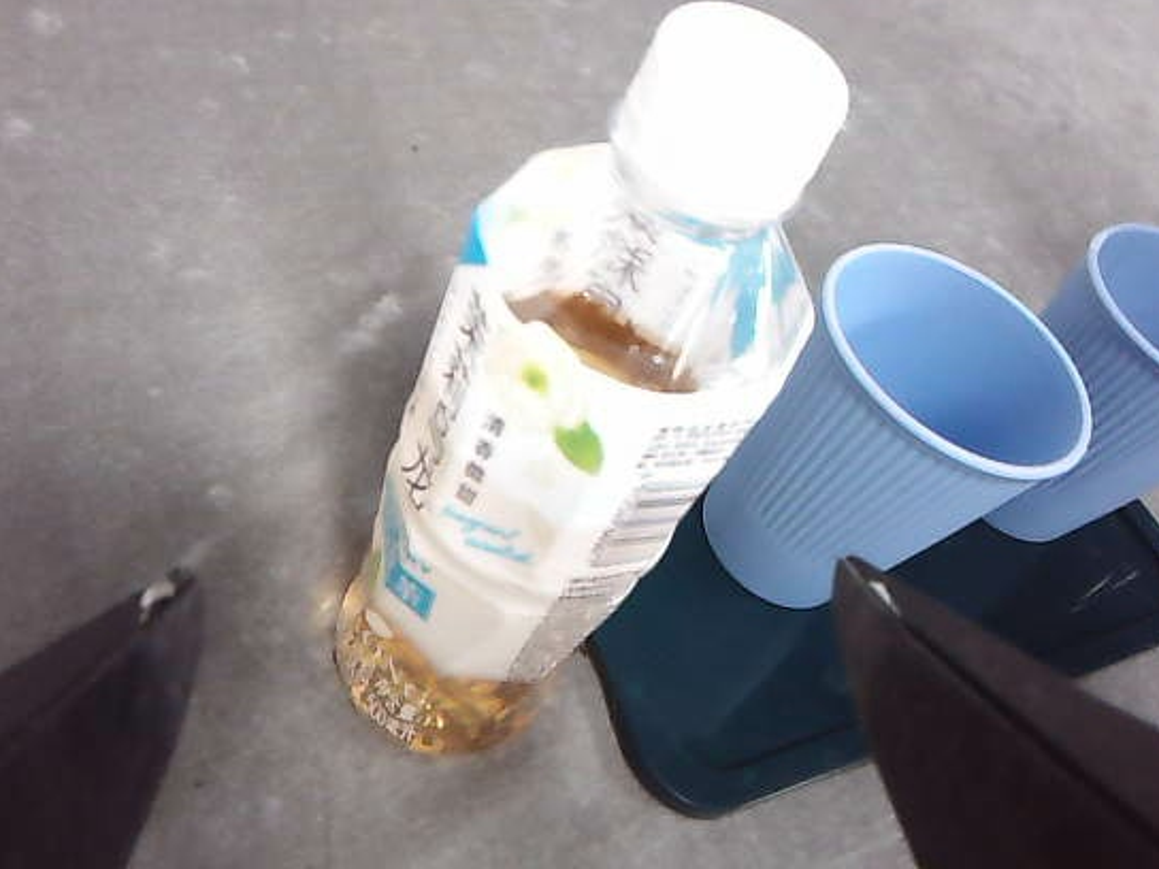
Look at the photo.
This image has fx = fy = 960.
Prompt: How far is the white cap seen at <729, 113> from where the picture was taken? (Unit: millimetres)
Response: approx. 133 millimetres

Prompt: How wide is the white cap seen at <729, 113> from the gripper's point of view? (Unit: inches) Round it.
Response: approx. 1 inch

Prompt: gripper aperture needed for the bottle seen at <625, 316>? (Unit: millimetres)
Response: approx. 58 millimetres

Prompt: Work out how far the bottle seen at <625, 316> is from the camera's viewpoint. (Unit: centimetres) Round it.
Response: approx. 16 centimetres

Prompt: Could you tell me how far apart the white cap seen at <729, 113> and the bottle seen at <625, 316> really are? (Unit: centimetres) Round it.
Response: approx. 4 centimetres

